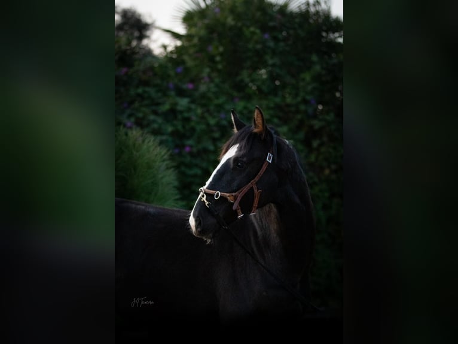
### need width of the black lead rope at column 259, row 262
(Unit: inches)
Probably around 0.6 inches.

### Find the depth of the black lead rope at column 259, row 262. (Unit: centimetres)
284.2 centimetres, roughly.

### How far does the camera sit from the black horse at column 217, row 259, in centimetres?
It's about 297.2 centimetres away.

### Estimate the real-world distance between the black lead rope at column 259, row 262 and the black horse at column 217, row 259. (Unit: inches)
Just about 9.7 inches.

